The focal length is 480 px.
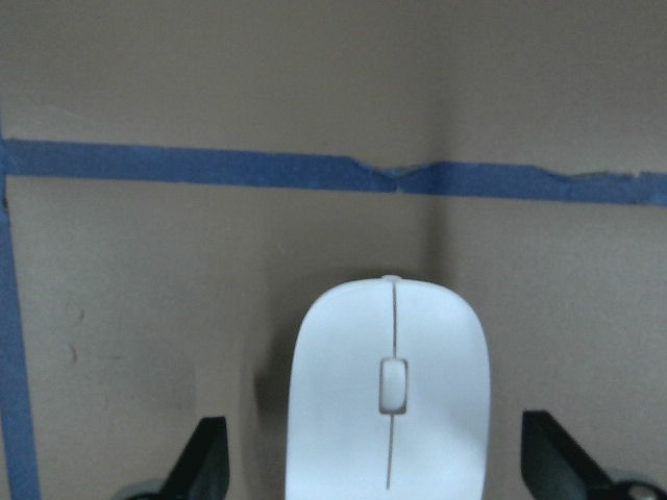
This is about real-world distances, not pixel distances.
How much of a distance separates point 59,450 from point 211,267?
0.083 metres

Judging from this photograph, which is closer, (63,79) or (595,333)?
(63,79)

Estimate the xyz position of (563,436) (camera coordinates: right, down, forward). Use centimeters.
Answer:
(5.9, 5.1, 12.7)

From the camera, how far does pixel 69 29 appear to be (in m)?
0.128

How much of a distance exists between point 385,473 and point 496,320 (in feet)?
0.189

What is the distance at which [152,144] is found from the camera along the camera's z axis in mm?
136

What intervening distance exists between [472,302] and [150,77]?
115 millimetres

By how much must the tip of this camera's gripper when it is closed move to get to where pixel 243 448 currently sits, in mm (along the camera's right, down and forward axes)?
(-43, 8, 2)

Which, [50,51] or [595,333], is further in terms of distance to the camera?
[595,333]

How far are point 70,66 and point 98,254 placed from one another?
0.053 metres

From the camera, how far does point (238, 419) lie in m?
0.159

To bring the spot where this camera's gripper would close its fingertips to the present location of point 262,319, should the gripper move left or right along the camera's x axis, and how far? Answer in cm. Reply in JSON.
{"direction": "left", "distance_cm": 3.5}

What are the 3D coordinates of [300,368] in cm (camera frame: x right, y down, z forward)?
(-1.1, 3.4, 13.6)

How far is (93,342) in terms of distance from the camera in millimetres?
150

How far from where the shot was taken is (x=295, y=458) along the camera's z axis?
0.138m

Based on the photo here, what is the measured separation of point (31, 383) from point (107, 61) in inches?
4.05

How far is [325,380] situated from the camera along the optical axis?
13.5cm

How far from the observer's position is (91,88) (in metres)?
0.132

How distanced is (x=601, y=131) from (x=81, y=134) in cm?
14.8

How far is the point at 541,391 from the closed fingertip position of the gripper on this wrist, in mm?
57

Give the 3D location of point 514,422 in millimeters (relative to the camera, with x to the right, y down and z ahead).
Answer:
(59, 59, 162)

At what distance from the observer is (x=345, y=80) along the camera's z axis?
0.133 meters

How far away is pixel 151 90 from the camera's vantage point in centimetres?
13.2
